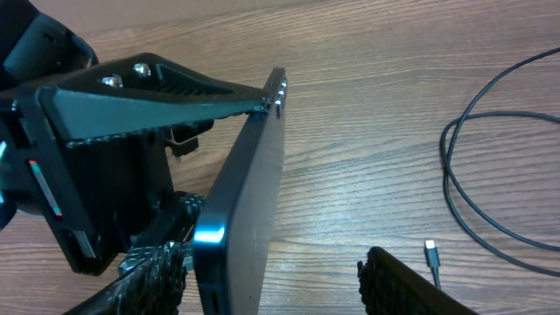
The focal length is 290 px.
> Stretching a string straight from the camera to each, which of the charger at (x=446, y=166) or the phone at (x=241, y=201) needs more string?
the charger
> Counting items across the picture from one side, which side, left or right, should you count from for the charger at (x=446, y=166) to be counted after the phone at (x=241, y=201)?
left
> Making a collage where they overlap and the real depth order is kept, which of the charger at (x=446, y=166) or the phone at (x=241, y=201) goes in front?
the phone
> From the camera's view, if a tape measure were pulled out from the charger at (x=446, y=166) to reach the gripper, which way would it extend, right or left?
left
